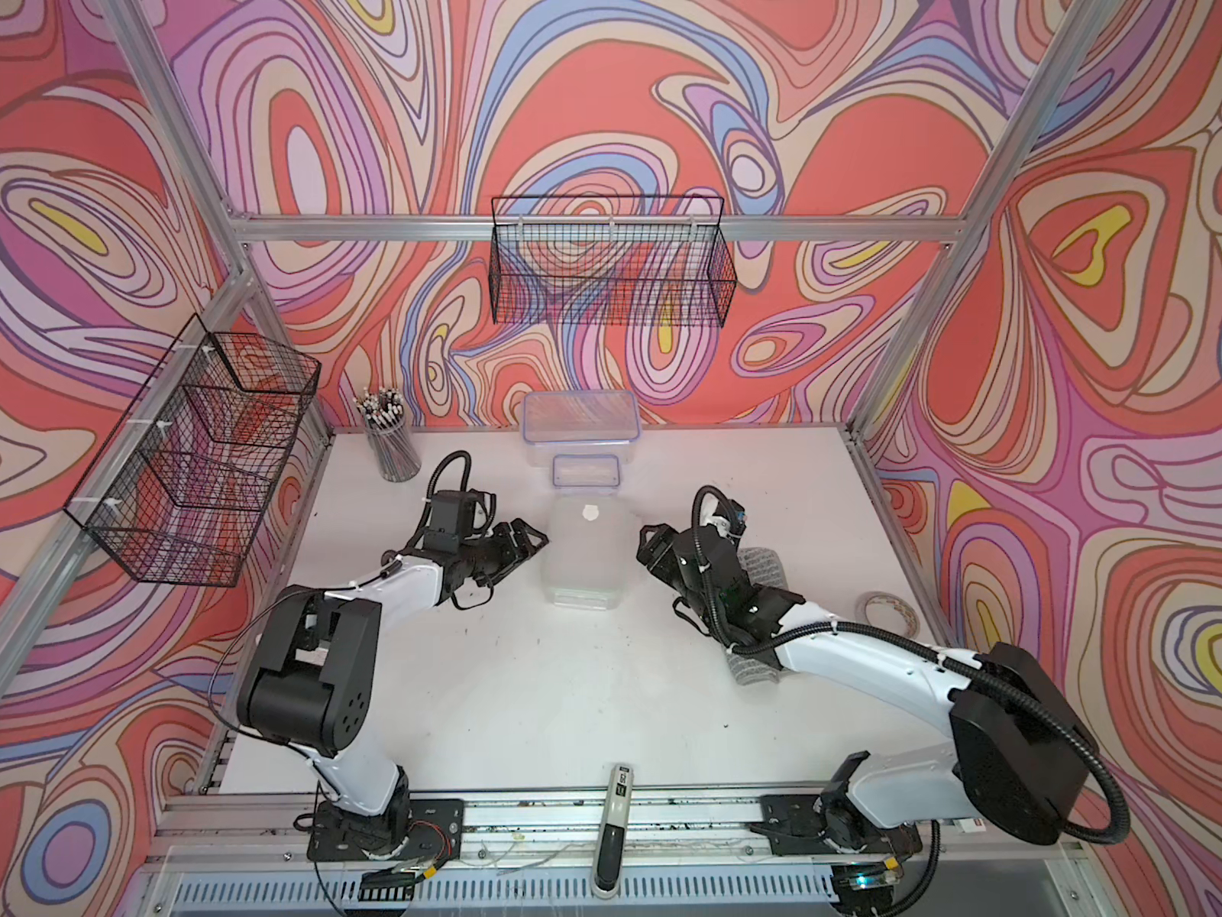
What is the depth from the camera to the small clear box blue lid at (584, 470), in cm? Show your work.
Opposite edges: (550, 470), (619, 470)
True span ≈ 14.0 cm
Apparent span = 619 − 550 = 69 px
Focal length ≈ 560 px
Depth = focal length × true span ÷ apparent span = 560 × 14.0 ÷ 69 = 113.6 cm
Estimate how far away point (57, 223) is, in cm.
61.5
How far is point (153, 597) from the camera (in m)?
0.763
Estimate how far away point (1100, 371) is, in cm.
69.1
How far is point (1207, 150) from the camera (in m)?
0.580
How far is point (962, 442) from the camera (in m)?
0.934
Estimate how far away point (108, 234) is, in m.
0.688
